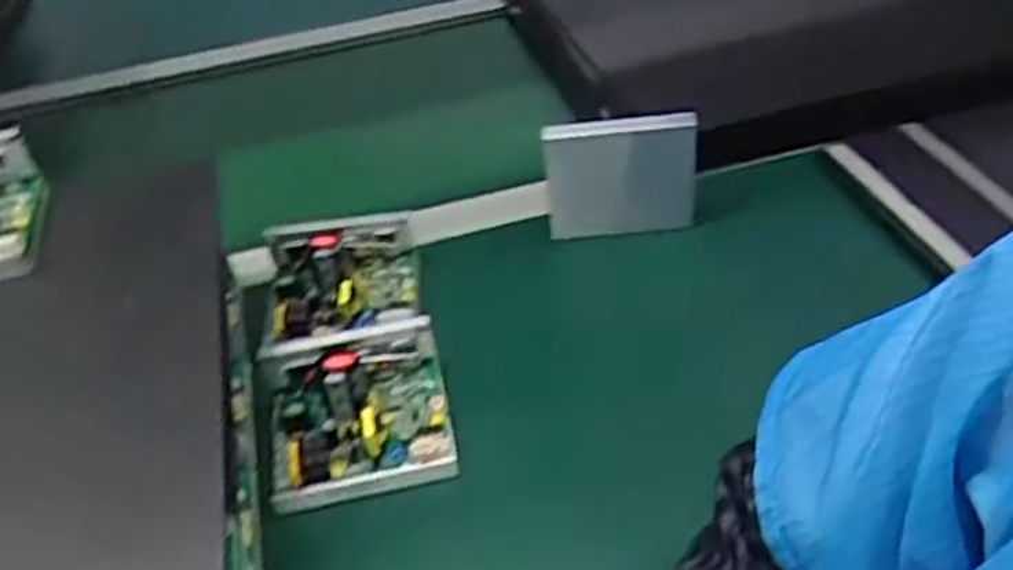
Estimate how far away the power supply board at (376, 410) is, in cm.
59.0
